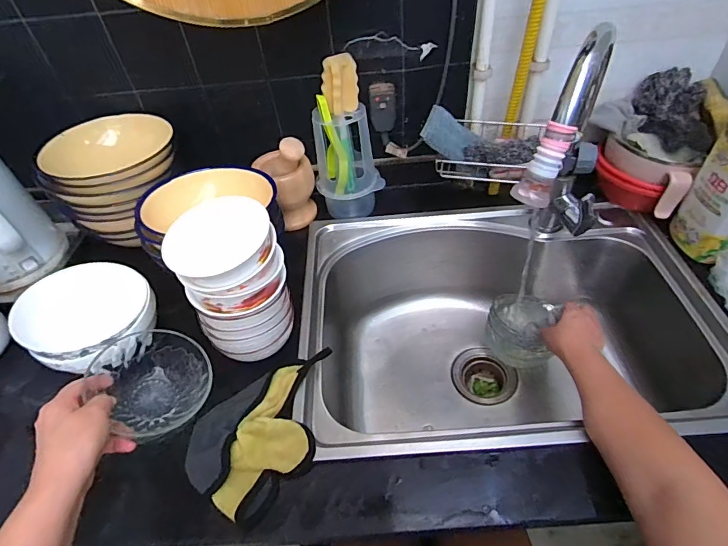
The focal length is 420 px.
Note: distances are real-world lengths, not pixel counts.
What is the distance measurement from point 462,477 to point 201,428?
0.306 meters

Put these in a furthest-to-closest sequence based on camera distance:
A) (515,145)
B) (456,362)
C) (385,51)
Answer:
(456,362) → (385,51) → (515,145)

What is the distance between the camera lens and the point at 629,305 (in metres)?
0.673

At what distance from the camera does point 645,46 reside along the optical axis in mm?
675

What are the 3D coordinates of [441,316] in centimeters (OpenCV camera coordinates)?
(15.5, 8.8, 84.4)

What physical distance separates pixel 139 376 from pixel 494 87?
2.193ft

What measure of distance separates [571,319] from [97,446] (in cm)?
57.5

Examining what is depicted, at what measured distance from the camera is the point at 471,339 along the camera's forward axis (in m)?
0.849

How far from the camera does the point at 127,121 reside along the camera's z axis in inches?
26.68

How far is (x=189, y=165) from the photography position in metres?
0.762

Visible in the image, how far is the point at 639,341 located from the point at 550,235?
0.716ft

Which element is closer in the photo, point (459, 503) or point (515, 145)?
point (459, 503)

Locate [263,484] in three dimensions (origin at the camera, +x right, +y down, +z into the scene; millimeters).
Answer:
(-110, 231, 464)

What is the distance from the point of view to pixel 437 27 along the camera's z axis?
25.09 inches

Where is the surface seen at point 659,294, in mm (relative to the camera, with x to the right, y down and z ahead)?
(447, 33, 630)

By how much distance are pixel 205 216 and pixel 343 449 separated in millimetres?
307

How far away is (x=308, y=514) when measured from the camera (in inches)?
17.50

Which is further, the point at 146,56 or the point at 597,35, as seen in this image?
the point at 146,56

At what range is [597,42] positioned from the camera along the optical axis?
0.403m

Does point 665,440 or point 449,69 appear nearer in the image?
point 665,440

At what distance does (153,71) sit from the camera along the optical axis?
677 mm

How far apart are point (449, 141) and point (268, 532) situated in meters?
0.547

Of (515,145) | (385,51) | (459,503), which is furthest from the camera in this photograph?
(385,51)
